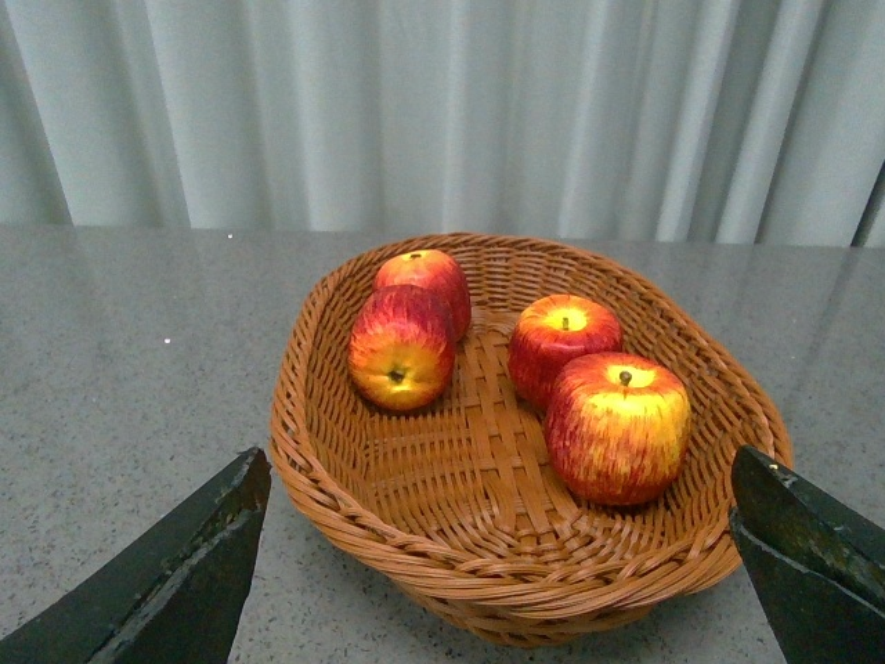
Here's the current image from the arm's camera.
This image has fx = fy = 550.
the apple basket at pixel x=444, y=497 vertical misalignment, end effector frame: 5.5 in down
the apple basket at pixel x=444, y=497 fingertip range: 7.4 in
